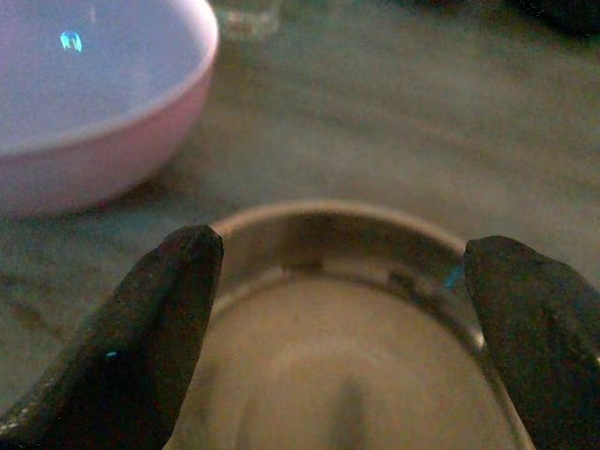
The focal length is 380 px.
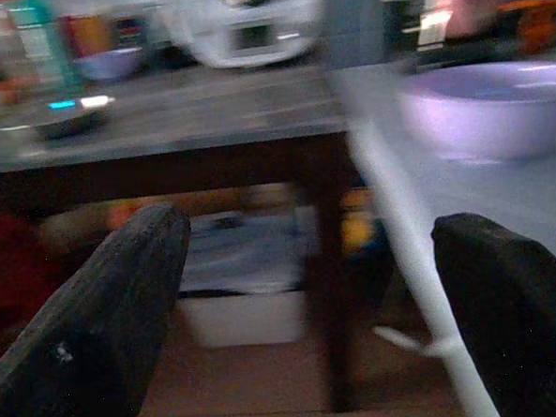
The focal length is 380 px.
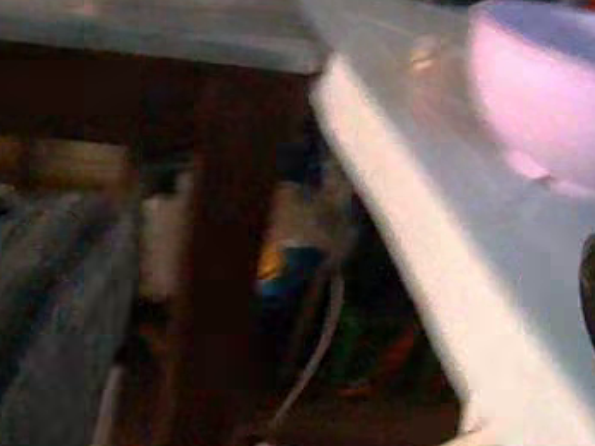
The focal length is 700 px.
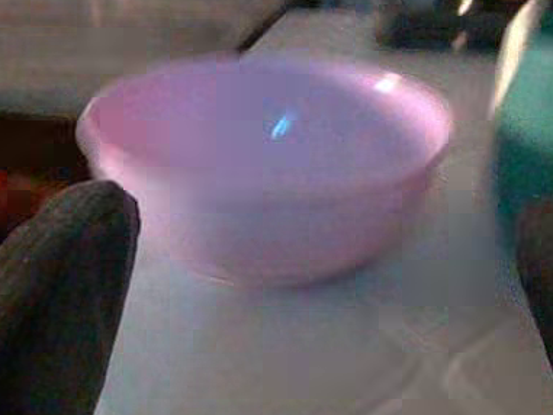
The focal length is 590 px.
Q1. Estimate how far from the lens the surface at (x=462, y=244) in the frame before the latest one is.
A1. Approximately 25.5 centimeters.

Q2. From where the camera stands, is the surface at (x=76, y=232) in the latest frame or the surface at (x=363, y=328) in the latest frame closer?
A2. The surface at (x=76, y=232) in the latest frame sits closer.

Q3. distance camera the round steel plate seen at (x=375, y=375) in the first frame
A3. It's 12.9 centimeters away.

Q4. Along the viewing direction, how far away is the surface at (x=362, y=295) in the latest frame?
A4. It's 22.7 centimeters away.

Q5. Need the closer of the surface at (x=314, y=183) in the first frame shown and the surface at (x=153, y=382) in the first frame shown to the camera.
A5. The surface at (x=153, y=382) in the first frame shown is nearer the lens.

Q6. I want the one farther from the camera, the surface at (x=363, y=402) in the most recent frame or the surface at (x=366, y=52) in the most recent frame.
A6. The surface at (x=366, y=52) in the most recent frame is farther.

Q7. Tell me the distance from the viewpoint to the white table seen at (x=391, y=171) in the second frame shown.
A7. I'd estimate 34.0 centimeters.

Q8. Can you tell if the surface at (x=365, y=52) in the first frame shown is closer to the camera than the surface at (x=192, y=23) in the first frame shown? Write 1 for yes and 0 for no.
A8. 0

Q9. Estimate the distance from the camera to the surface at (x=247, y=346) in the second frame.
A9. Roughly 99.0 centimeters from the viewpoint.

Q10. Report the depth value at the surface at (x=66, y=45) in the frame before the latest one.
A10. About 40.5 centimeters.

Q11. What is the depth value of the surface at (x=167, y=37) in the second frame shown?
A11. I'd estimate 91.0 centimeters.

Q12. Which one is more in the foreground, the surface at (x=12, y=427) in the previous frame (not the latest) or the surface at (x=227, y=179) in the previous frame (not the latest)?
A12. the surface at (x=12, y=427) in the previous frame (not the latest)

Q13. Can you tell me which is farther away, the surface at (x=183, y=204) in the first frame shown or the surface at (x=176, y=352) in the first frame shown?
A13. The surface at (x=183, y=204) in the first frame shown is further away.

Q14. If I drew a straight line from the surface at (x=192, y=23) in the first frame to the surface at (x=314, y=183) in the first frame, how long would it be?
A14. I get 9.5 centimeters.

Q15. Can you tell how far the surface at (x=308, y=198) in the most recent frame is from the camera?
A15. Roughly 17.9 centimeters.

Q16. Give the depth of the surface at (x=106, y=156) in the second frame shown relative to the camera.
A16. 41.4 centimeters, roughly.

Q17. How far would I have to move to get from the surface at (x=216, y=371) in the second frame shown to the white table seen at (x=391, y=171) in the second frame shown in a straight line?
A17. approx 79.3 centimeters

